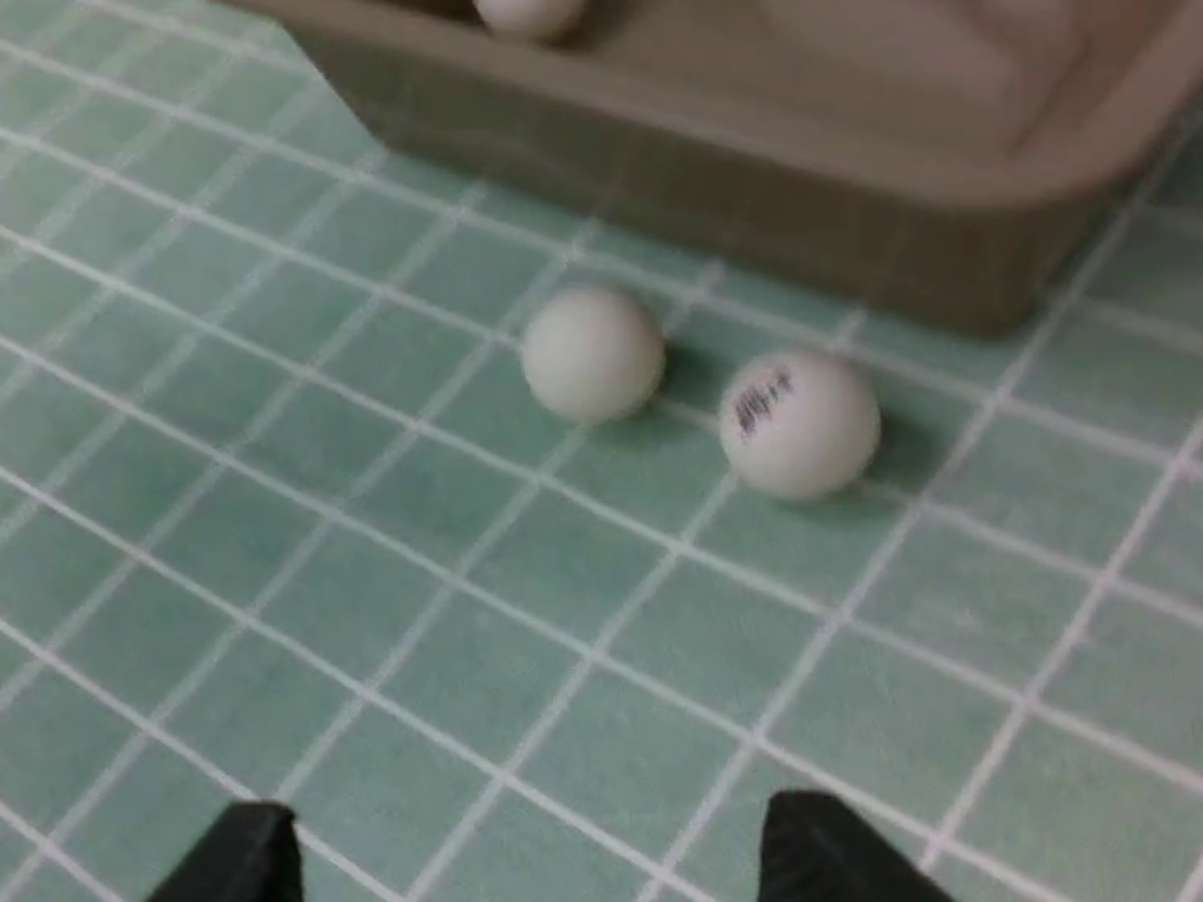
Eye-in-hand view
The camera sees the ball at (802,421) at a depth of 37cm.
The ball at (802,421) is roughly 4cm across.
